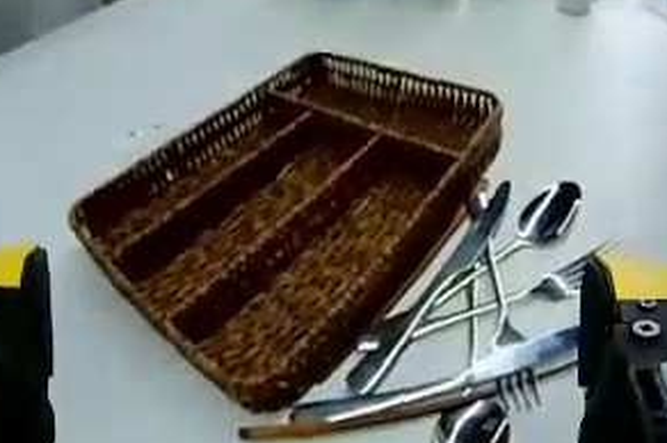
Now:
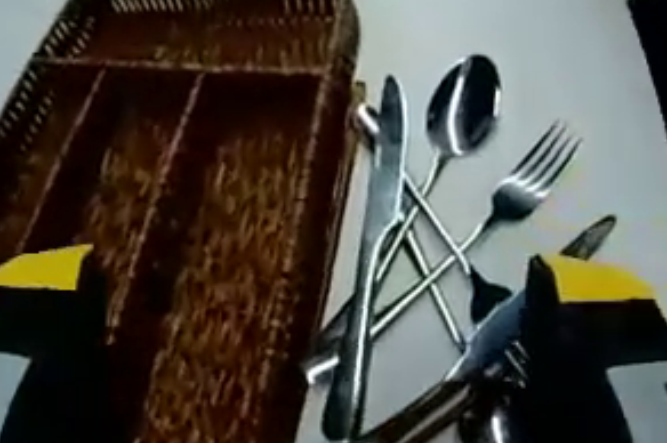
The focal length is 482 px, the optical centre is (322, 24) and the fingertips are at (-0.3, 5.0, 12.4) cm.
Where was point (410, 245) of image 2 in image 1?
[471, 287]
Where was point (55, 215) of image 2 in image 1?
[232, 189]
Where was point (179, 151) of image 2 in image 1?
[341, 176]
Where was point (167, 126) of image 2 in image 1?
[340, 160]
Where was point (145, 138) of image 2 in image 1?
[320, 167]
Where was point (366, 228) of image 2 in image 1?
[446, 266]
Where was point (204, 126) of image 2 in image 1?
[367, 172]
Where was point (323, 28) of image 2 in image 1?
[472, 130]
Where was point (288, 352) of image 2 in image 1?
[349, 322]
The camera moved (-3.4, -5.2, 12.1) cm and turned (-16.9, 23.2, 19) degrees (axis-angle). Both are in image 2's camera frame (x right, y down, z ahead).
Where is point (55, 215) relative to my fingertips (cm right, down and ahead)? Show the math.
Same point in image 1: (232, 189)
Lens distortion: too large to triangulate
Depth ≈ 26.0 cm
Right of the camera ≈ -17.2 cm
Down from the camera ≈ 12.4 cm
Offset = (right, down, depth) − fingertips = (-17.2, 12.4, 26.0) − (-0.3, 5.0, 12.4) = (-16.9, 7.4, 13.6) cm
Between the fingers? no
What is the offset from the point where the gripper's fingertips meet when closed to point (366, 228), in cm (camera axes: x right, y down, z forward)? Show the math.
Same point in image 1: (446, 266)
Lens distortion: too large to triangulate
Depth ≈ 25.4 cm
Right of the camera ≈ 2.5 cm
Down from the camera ≈ 11.5 cm
Offset = (right, down, depth) − fingertips = (2.5, 11.5, 25.4) − (-0.3, 5.0, 12.4) = (2.8, 6.5, 13.0) cm
Between the fingers? no
